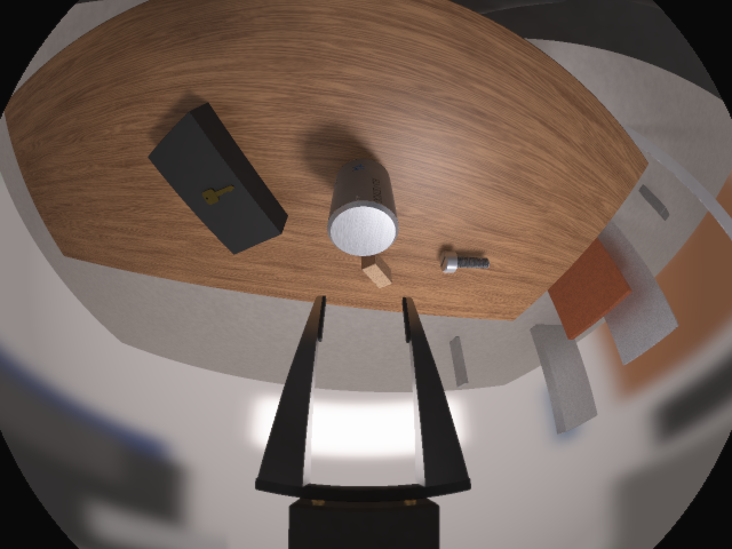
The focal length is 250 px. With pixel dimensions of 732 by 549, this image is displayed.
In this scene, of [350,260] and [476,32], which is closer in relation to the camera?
[476,32]

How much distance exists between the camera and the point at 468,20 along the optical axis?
0.147 metres

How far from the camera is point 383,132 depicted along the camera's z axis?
265 millimetres

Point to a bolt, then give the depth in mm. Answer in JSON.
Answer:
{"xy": [453, 262], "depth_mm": 397}

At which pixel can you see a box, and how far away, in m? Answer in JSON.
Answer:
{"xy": [217, 167], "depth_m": 0.242}

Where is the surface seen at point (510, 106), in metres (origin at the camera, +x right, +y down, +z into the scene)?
(0.182, -0.210, 0.223)

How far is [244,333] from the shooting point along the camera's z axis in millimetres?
2465

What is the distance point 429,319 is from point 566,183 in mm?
2027

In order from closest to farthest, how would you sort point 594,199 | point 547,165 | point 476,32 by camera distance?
point 476,32
point 547,165
point 594,199

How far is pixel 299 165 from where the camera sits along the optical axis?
29.7 cm

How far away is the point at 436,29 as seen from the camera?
0.162 metres

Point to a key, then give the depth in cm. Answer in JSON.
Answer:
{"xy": [214, 195], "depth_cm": 26.8}

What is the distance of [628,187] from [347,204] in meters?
0.558

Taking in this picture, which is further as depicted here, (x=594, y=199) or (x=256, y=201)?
(x=594, y=199)

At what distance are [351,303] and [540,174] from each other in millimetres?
448

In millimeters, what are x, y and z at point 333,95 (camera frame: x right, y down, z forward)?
(-37, -203, 228)

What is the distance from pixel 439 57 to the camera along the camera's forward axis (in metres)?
0.189

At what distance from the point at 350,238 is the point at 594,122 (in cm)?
40.9

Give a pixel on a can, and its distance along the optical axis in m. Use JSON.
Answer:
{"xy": [363, 209], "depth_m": 0.226}

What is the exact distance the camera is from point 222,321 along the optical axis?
2284 millimetres

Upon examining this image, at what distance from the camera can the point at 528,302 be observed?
56.6cm
